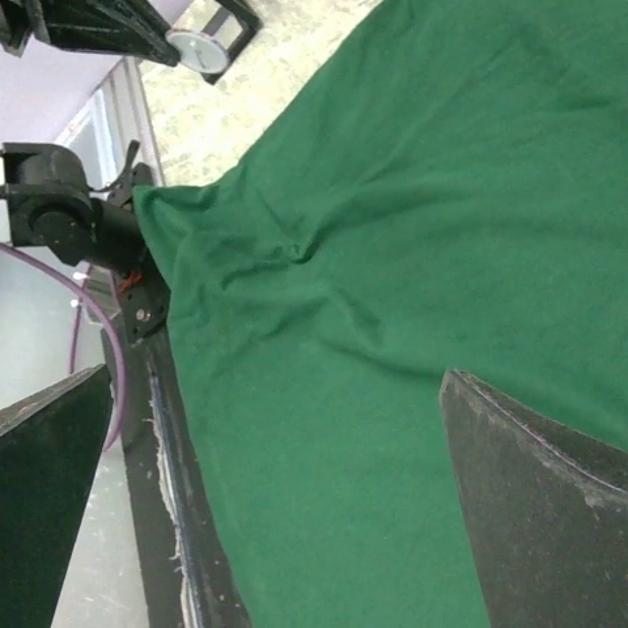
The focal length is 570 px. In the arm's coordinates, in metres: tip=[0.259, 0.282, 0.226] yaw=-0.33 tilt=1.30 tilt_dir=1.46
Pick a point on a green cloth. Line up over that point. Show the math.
Green cloth: pixel (525, 208)
Going straight down, the gripper lands at: (529, 454)
Offset right in the image ~ 0.018 m
Offset up in the image ~ 0.142 m
Image right, in the arm's axes = (cos(yaw), sin(yaw)) = (cos(-0.33), sin(-0.33)) = (0.946, -0.324)
Image up, in the arm's axes = (-sin(yaw), cos(yaw)) = (0.324, 0.946)
Move = offset right * image right + offset up * image up = 0.018 * (0.946, -0.324) + 0.142 * (0.324, 0.946) = (0.063, 0.128) m
Goal = tip + move = (0.259, 0.282) + (0.063, 0.128) = (0.322, 0.410) m
Length of the move = sqrt(0.063**2 + 0.128**2) = 0.143 m
Lined up to begin with (within 0.02 m)? 0.143 >= 0.02, so no
